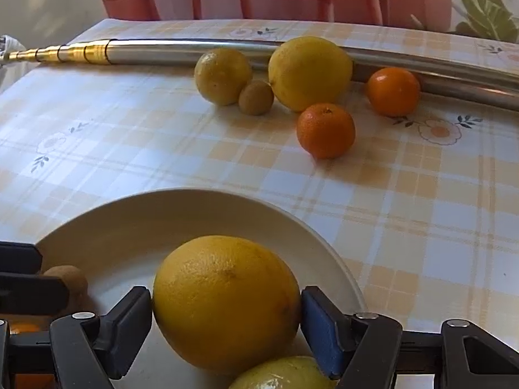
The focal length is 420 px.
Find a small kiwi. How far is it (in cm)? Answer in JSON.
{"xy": [257, 98], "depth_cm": 30.4}
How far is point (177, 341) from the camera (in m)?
0.125
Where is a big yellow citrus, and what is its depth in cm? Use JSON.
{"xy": [310, 74], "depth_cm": 27.3}
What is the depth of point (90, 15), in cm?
121.3
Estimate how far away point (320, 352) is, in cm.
10.5
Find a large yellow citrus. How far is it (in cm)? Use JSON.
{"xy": [227, 301], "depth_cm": 11.9}
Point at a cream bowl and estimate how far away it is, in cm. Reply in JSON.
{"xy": [190, 198], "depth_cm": 22.5}
